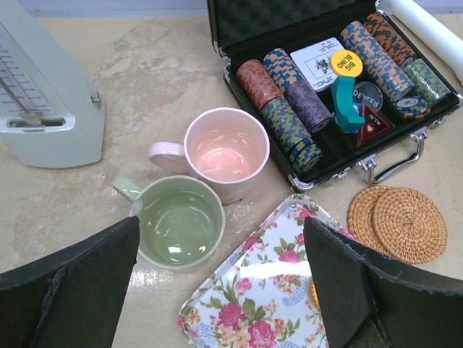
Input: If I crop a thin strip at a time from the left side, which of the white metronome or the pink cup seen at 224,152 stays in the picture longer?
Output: the pink cup
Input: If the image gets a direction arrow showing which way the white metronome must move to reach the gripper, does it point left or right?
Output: right
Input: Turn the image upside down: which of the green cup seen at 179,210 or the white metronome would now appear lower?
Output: the white metronome
